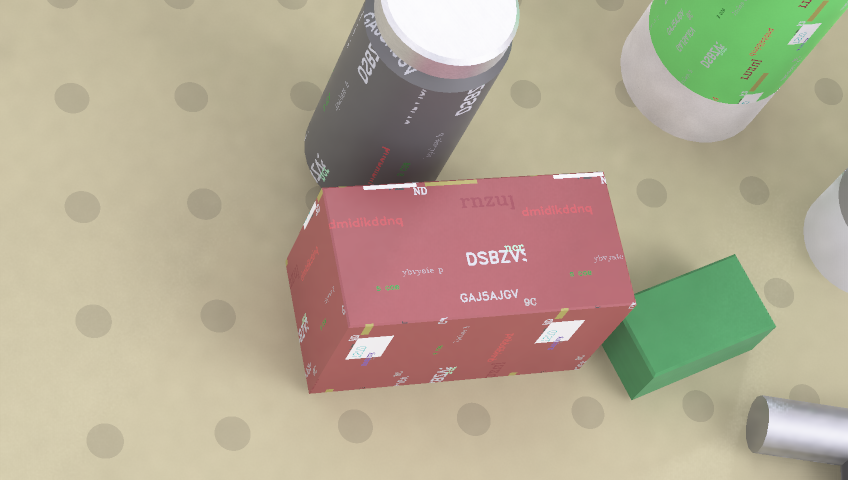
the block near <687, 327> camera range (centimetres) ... 94.6
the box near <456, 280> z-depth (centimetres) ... 87.1
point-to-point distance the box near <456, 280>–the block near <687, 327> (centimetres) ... 13.2
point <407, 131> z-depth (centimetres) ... 88.5
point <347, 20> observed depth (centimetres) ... 100.5
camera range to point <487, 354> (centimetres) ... 91.3
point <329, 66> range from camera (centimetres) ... 99.1
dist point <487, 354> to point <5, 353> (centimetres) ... 20.9
